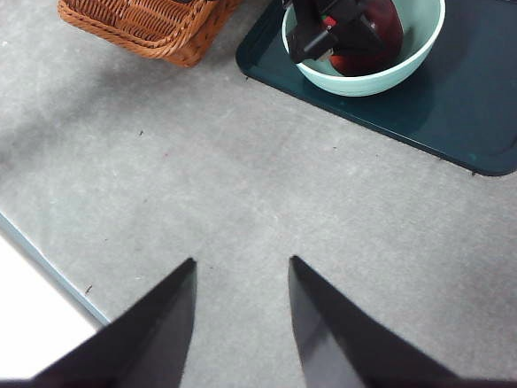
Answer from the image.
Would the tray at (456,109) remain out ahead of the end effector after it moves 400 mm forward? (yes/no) no
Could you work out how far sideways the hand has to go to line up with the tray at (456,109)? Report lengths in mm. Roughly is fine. right 167
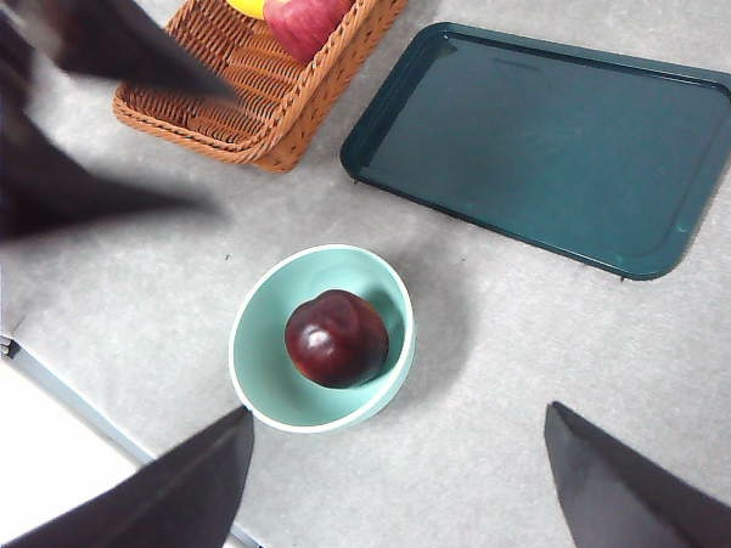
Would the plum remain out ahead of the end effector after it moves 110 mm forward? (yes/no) yes
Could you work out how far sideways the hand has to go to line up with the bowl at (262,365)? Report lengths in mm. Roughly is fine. left 85
